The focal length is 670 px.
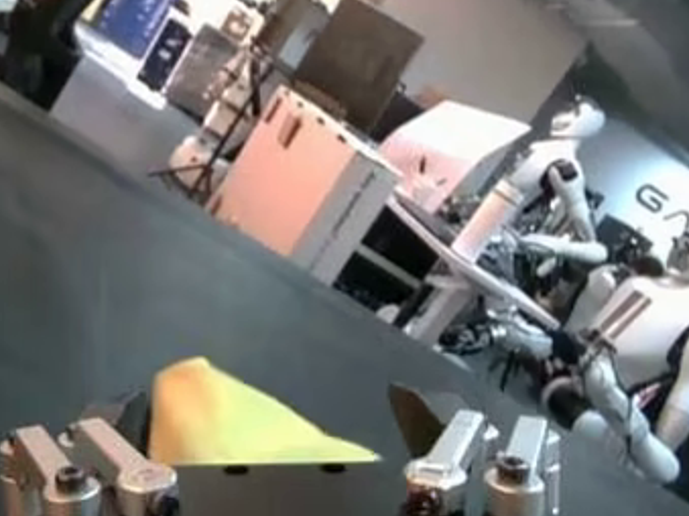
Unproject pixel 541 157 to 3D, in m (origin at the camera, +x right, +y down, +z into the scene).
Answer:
(0.856, -0.447, 3.104)

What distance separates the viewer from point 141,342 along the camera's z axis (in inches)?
12.80

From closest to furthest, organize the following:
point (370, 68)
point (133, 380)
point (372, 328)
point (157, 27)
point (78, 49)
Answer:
1. point (133, 380)
2. point (372, 328)
3. point (78, 49)
4. point (370, 68)
5. point (157, 27)

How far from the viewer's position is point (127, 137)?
13.519 feet

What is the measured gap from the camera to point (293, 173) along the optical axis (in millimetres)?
1454

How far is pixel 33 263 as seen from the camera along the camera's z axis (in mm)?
318

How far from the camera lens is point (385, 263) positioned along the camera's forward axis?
4.039 meters

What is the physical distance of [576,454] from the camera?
2.226 ft

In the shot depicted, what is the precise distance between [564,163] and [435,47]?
14.906 ft

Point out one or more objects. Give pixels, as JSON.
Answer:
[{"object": "shirt", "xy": [216, 419]}]

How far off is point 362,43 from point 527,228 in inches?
50.96

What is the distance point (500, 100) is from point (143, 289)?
737.4cm

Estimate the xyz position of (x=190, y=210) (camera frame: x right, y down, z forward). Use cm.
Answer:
(-13.4, -4.1, 56.4)

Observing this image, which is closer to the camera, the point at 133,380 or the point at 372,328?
the point at 133,380

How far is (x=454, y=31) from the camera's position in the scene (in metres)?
7.146

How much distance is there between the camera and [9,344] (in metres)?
0.254

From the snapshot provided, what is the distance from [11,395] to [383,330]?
42.8cm

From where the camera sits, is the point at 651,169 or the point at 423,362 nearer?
the point at 423,362
